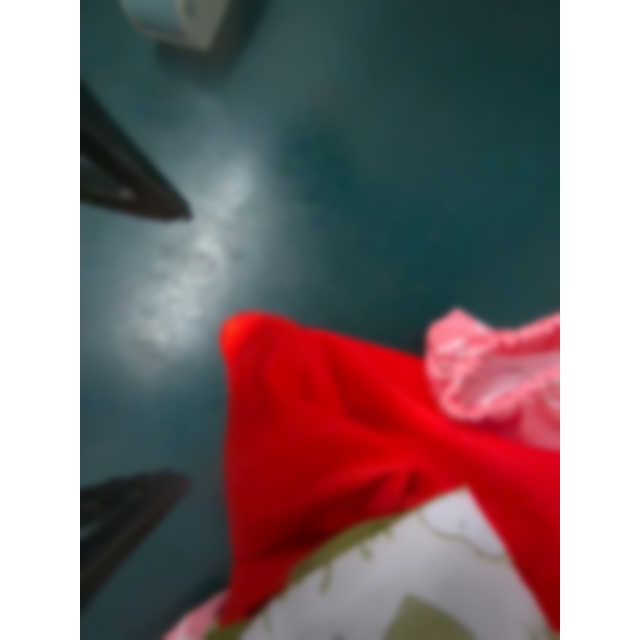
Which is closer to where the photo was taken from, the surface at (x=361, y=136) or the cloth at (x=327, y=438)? the cloth at (x=327, y=438)
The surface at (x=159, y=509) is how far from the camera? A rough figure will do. 8 cm
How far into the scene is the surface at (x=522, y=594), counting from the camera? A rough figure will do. 8 cm
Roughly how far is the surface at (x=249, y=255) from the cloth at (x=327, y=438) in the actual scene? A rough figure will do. 13 cm
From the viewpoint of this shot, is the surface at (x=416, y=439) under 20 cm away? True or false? true
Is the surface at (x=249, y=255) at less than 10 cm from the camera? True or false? false
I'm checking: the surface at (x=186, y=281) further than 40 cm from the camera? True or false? false
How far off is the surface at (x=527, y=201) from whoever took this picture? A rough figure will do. 19 cm
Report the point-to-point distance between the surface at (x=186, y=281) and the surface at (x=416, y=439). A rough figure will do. 17 cm
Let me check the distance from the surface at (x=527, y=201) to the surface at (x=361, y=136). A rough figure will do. 12 cm
